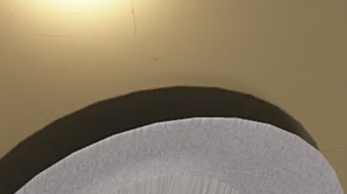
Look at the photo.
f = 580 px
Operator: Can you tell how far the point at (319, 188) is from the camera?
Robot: Around 0.292 m.
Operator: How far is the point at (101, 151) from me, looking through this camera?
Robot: It's roughly 0.234 m from the lens.
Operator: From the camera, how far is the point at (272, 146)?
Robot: Looks like 0.265 m.
